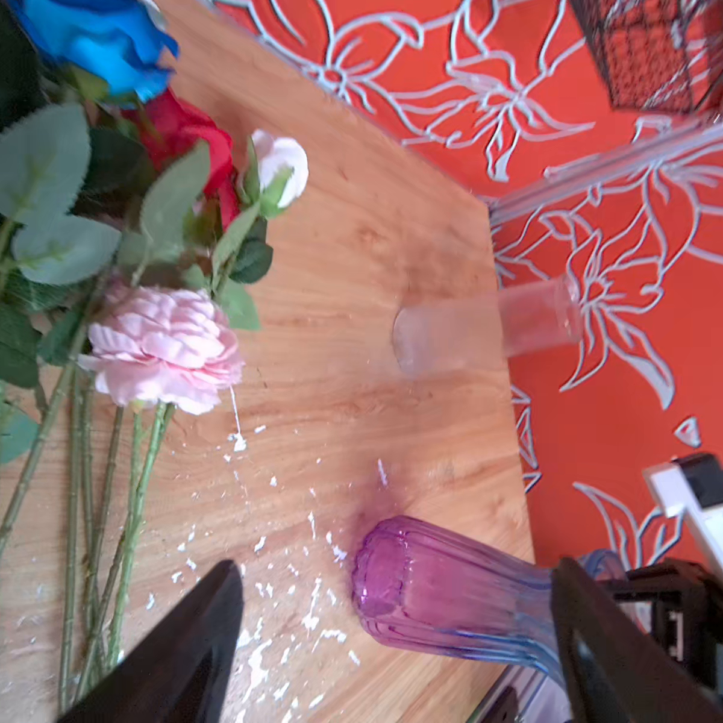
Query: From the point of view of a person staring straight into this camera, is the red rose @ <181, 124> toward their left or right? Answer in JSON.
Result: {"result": "right"}
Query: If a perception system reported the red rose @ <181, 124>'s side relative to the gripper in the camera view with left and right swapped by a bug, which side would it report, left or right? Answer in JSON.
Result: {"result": "right"}
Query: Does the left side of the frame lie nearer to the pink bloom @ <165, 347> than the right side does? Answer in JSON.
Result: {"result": "yes"}
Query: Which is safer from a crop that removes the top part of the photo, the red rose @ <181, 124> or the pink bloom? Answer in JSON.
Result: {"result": "the pink bloom"}
